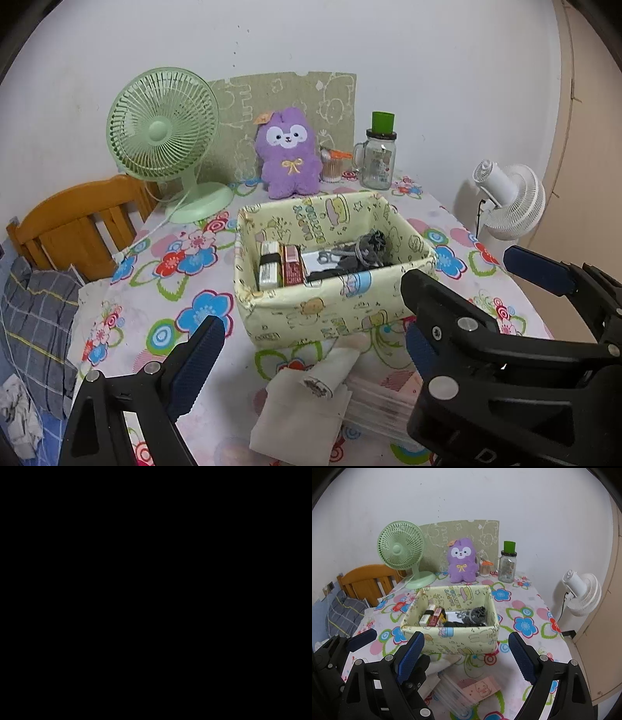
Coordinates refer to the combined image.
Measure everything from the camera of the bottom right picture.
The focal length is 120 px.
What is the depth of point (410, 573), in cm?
68.4
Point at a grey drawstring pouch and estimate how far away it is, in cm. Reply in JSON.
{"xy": [476, 613], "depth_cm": 29.1}
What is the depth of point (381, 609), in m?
0.41
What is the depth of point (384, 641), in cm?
28.9
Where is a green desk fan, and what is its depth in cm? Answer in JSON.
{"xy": [401, 551], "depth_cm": 38.1}
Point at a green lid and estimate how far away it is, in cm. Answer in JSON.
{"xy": [509, 547], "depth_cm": 43.9}
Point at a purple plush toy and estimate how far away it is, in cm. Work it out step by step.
Pixel: (462, 561)
Opposite edges: (448, 561), (475, 559)
Size in pixels = sqrt((475 - 448)**2 + (561 - 559)**2) = 27 px
Actual size ~ 12.4 cm
Depth = focal length * actual size / size in pixels = 120 * 12.4 / 27 = 55.1 cm
